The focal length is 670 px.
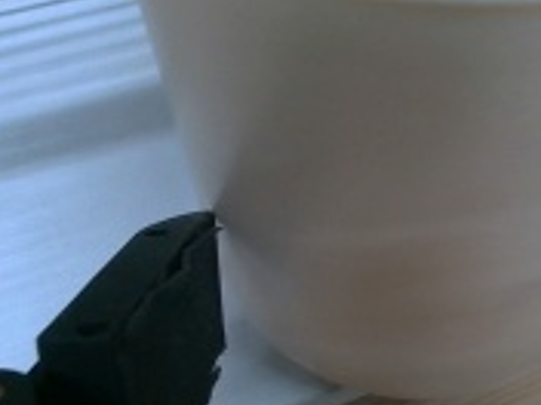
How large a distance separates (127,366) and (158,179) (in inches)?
3.93

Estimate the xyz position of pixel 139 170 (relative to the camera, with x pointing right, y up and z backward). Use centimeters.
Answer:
(-3.1, 0.8, -16.7)

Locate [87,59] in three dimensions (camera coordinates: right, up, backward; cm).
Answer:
(-4.9, 3.9, -19.3)

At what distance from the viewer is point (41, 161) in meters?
0.17

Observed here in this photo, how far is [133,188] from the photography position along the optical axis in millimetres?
164

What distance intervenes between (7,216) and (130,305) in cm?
10.0

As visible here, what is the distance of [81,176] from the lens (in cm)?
16.8

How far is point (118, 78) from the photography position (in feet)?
0.61

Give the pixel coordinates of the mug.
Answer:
(453, 142)

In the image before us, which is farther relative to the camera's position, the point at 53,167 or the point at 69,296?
the point at 53,167

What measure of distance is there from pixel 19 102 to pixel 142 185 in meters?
0.05

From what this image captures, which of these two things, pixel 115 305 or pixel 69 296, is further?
pixel 69 296

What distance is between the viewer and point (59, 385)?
0.07 m

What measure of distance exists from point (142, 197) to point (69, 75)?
5.0 cm

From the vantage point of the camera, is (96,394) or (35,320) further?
(35,320)

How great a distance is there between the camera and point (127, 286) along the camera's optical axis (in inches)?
3.06

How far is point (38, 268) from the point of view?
0.503ft

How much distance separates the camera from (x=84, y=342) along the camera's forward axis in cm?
6.8
